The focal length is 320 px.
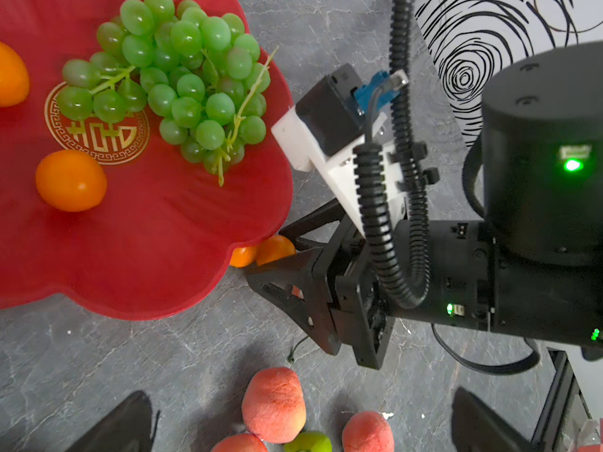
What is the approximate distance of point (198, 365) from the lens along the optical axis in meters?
0.219

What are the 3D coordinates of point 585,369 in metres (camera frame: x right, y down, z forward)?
(0.516, 0.243, 0.585)

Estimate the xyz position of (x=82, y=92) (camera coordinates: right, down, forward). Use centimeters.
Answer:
(-13.6, -7.8, 20.0)

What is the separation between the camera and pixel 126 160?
0.220m

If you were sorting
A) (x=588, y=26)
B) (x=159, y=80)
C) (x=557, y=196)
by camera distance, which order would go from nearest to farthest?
(x=557, y=196), (x=159, y=80), (x=588, y=26)

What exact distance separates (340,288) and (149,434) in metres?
0.097

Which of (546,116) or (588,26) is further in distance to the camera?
(588,26)

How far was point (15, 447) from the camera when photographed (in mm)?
160

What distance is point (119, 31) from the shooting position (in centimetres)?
20.9

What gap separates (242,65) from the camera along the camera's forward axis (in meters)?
0.210

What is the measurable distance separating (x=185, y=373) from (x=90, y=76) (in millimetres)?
187

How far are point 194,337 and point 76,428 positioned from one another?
7.3 centimetres

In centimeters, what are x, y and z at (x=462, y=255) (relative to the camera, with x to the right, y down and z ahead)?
(8.0, 1.4, 16.1)

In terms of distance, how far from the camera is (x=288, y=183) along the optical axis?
240 mm

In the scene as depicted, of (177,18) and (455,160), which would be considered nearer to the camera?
(177,18)

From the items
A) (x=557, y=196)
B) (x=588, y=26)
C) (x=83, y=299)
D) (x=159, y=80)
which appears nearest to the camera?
(x=557, y=196)

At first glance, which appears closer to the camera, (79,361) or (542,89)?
(542,89)

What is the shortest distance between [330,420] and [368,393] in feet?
0.164

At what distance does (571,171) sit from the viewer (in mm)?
101

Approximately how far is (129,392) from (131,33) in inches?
8.20

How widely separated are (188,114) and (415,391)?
32.5 cm

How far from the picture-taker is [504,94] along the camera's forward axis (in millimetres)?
114

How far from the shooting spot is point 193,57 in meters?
0.215
